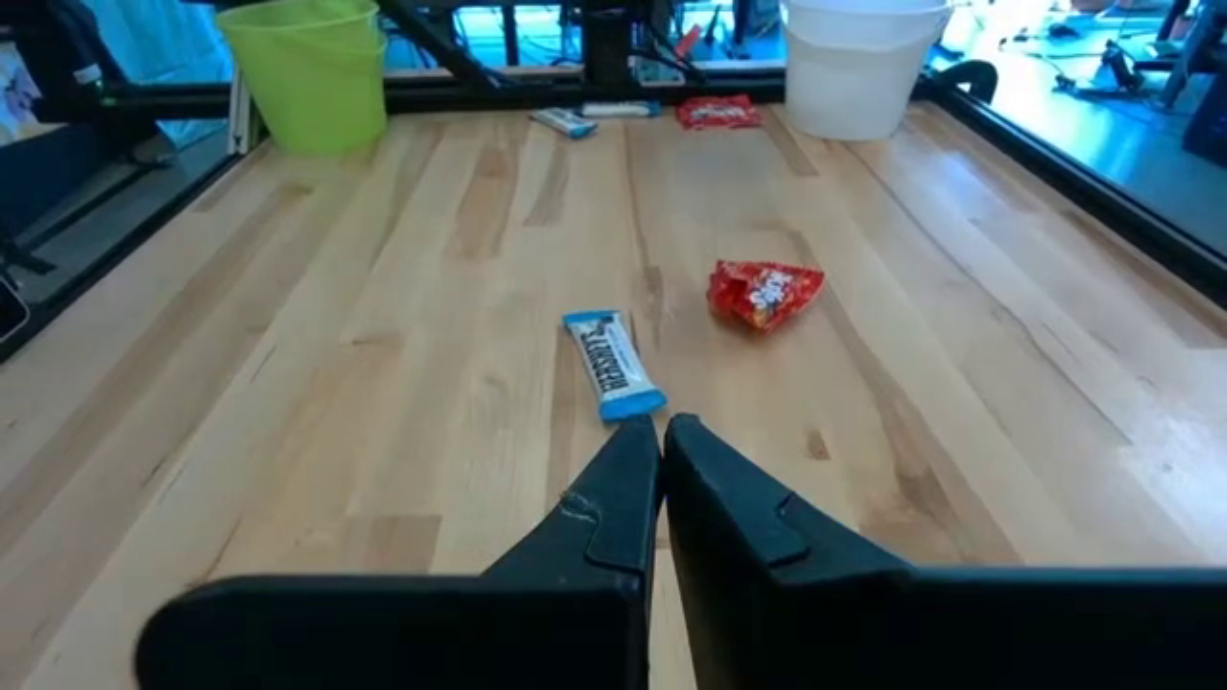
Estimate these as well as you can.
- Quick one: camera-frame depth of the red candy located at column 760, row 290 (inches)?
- 14.6 inches
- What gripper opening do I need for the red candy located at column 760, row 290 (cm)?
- 6.1 centimeters
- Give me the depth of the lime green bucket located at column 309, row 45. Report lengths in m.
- 0.547 meters
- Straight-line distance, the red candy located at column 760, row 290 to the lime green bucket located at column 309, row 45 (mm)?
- 460 millimeters
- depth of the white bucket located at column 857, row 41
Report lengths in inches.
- 21.8 inches
